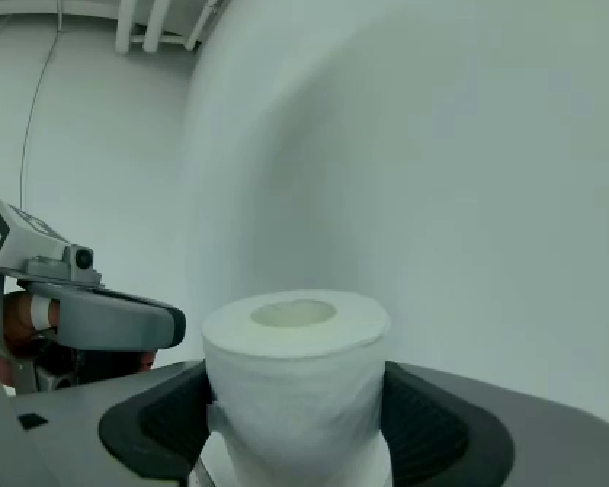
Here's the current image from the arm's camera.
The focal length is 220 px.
1. Tell me if the surface at (137, 135) is beyond 2 metres from the camera.
nope
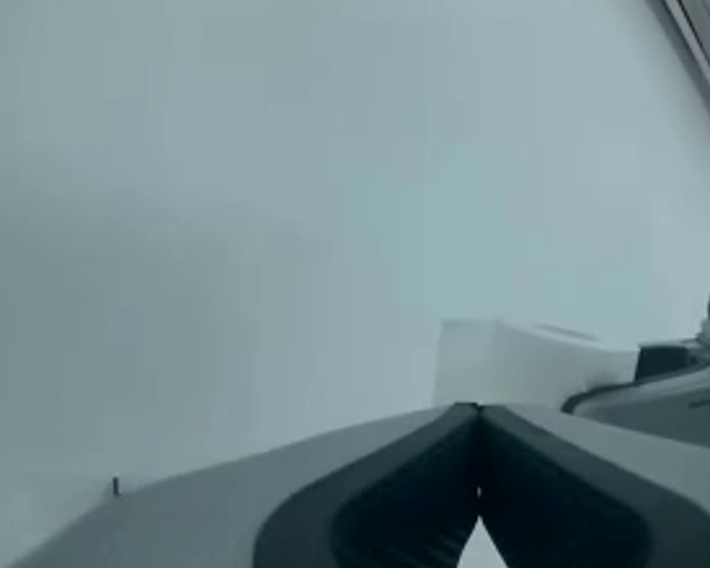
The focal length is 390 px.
2. Tell me if the surface at (318, 272) is beyond 0.3 metres from the camera.
yep
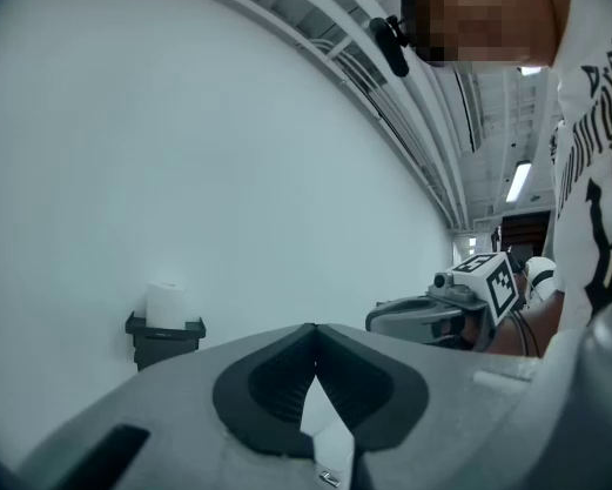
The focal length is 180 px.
3. Tell me if the surface at (412, 87) is beyond 1.8 metres from the camera.
nope
